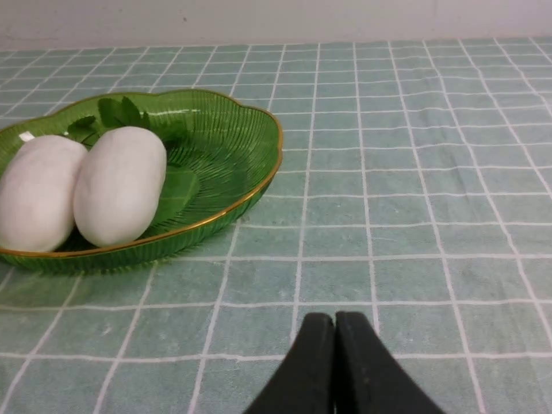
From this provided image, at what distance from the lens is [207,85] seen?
65.7 cm

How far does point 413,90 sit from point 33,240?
0.430m

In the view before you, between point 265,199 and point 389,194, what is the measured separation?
102 mm

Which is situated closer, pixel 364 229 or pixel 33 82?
pixel 364 229

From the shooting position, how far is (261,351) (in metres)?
0.299

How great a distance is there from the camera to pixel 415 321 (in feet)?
1.001

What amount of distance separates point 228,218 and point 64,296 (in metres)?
0.117

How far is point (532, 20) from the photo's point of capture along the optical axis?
727 mm

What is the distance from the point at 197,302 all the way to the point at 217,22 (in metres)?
0.555

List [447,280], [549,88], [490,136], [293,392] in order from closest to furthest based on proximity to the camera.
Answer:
[293,392]
[447,280]
[490,136]
[549,88]

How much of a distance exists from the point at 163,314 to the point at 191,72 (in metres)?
0.448

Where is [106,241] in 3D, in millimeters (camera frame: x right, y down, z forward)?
(-115, 23, 366)

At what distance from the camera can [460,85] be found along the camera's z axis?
1.968 ft

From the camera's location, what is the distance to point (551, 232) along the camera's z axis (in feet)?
1.192

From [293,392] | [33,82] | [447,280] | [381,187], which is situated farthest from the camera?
[33,82]

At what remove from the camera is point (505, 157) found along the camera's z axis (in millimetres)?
456

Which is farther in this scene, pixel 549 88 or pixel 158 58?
pixel 158 58

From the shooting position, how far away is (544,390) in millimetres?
258

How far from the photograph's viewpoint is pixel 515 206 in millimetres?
393

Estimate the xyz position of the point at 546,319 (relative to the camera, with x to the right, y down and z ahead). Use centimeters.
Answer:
(15.9, 6.7, 29.6)

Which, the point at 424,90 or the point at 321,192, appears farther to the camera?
the point at 424,90

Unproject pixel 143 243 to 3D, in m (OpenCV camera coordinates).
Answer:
(-0.081, 0.022, 0.327)

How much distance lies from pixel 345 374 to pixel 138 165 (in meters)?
0.326
